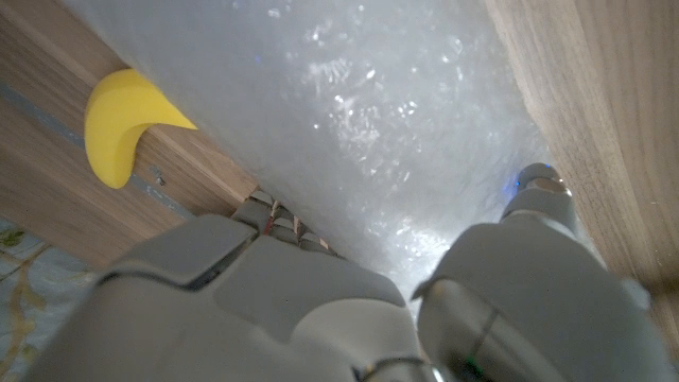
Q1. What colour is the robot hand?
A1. The robot hand is grey.

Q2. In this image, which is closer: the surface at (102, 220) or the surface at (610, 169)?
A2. When the surface at (102, 220) and the surface at (610, 169) are compared by distance to the camera, the closer is the surface at (610, 169).

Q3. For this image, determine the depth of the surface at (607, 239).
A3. Measured from the camera, the surface at (607, 239) is 0.215 metres away.

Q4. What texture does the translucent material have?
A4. It looks bumpy and shiny, with many small bright highlights like bubble wrap.

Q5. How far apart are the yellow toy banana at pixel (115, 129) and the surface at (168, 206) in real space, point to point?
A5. The real-world distance between the yellow toy banana at pixel (115, 129) and the surface at (168, 206) is approximately 0.110 metres.

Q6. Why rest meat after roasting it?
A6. Resting lets the juices settle back through the meat, so less is lost when it is cut.

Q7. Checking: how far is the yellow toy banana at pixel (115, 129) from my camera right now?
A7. Relative to the camera, the yellow toy banana at pixel (115, 129) sits at a depth of 0.186 metres.

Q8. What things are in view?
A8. A grey robot hand, a shiny translucent roll or sheet of wrap, a yellow curved object like a banana, and a wooden surface are in view.

